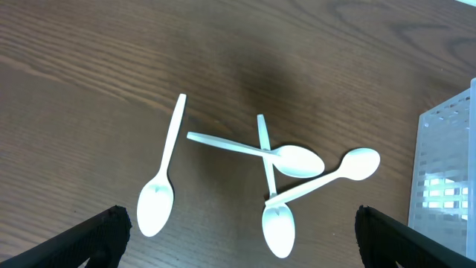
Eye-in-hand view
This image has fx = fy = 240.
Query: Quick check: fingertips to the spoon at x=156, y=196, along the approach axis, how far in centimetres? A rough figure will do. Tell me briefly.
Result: Something like 14 centimeters.
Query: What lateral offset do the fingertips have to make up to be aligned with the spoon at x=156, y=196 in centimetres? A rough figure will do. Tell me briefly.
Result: About 9 centimeters to the left.
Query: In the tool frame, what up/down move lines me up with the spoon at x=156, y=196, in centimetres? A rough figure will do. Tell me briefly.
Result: Move the gripper 11 centimeters down.
